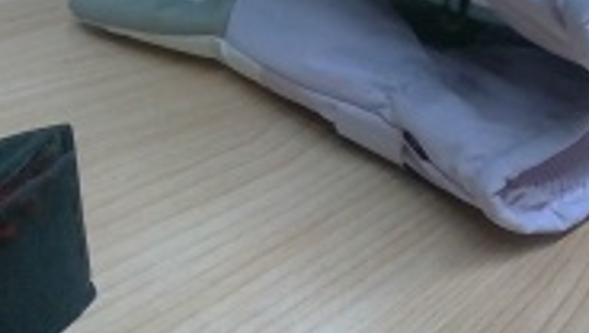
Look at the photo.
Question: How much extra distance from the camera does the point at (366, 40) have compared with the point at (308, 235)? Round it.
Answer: Around 0.04 m

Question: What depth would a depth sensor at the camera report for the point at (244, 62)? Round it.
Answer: Around 0.26 m

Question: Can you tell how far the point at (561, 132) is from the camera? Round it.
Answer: Around 0.20 m

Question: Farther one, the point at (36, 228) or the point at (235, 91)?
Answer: The point at (235, 91)

